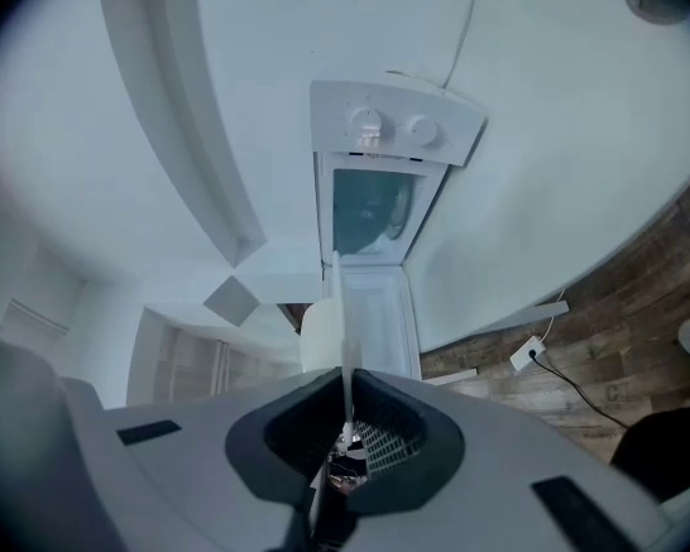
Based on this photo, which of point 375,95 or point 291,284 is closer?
point 375,95

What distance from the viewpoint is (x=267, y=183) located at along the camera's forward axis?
0.66m

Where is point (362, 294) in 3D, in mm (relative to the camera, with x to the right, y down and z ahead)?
(47, 53, 524)

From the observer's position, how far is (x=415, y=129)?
0.20 meters

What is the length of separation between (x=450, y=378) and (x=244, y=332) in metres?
2.19

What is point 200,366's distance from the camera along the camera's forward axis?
2335mm

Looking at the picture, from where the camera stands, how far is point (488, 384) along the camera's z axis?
3.214 ft

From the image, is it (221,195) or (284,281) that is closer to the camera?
(221,195)

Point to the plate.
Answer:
[335, 317]

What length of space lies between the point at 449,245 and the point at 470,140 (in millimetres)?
196

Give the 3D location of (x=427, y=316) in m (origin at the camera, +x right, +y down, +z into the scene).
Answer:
(0.203, 0.101, 0.440)

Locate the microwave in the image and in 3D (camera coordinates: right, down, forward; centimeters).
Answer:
(377, 209), at (11.4, -24.1, 65.4)

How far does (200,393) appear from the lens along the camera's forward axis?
2.22m

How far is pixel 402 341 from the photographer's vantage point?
47.6cm

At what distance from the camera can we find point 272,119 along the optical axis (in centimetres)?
45.6

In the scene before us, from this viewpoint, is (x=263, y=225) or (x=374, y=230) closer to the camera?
(x=374, y=230)

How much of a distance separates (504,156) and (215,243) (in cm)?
92.4

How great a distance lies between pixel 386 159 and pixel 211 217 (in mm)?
722

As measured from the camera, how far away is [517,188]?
0.18 meters
